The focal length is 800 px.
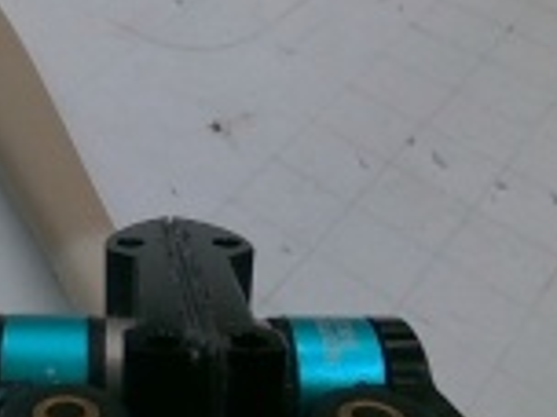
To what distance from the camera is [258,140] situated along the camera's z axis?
22.0cm

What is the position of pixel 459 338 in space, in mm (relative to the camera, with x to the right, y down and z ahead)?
(39, 29, 189)

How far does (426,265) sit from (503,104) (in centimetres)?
6.9

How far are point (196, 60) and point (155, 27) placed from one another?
19 millimetres

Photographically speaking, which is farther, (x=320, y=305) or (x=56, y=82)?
(x=56, y=82)

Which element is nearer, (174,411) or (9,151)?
(174,411)

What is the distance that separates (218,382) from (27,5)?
203mm

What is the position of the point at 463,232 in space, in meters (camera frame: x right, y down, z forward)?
(0.044, 0.006, 0.212)

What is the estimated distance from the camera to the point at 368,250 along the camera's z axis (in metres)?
0.202

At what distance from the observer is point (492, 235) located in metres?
0.213

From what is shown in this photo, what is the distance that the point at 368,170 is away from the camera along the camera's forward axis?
22.0 centimetres

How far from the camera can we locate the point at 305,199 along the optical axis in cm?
20.9

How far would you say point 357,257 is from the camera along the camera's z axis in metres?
0.199

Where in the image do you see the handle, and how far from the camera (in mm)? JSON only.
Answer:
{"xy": [5, 89], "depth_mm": 199}

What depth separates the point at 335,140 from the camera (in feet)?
0.739

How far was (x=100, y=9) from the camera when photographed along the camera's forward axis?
24.8 cm

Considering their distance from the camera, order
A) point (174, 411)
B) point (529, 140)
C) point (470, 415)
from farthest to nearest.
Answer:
point (529, 140) > point (470, 415) > point (174, 411)
